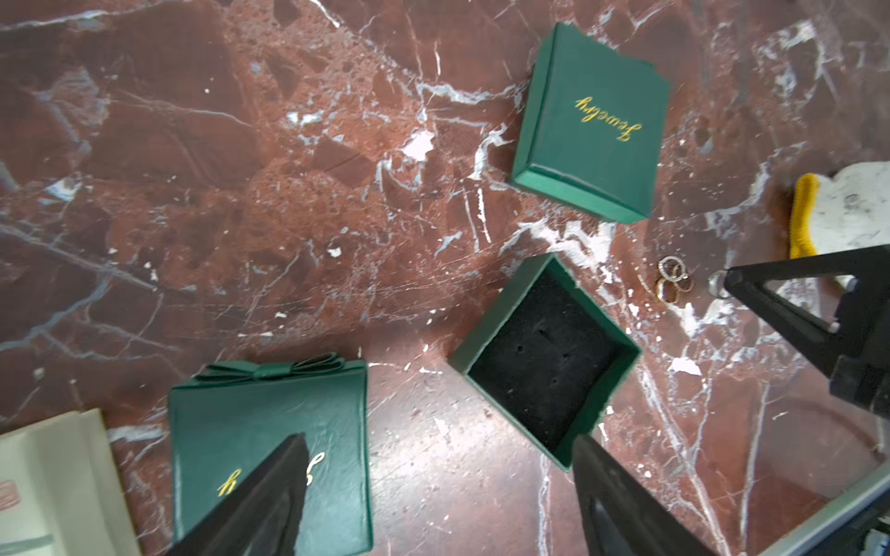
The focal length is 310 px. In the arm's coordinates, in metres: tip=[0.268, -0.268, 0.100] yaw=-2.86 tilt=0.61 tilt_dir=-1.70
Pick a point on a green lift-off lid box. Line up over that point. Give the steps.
Green lift-off lid box: pixel (543, 356)
Spot straight below the gripper: (401, 384)
Gap right in the image ≈ 0.081 m
Gap up in the image ≈ 0.014 m
Image right, in the arm's axes = (cos(yaw), sin(yaw)) = (cos(-2.86), sin(-2.86)) = (-0.961, -0.278)
Image up, in the arm's axes = (-sin(yaw), cos(yaw)) = (0.278, -0.961)
Move = gap right × image right + gap up × image up = 0.081 × (-0.961, -0.278) + 0.014 × (0.278, -0.961) = (-0.074, -0.036) m
Target = tip + move = (0.268, -0.268) + (-0.074, -0.036) = (0.194, -0.304) m
Distance to move = √((-0.074)² + (-0.036)²) = 0.082 m
Already lined up (within 0.02 m)? 0.082 ≥ 0.02, so no
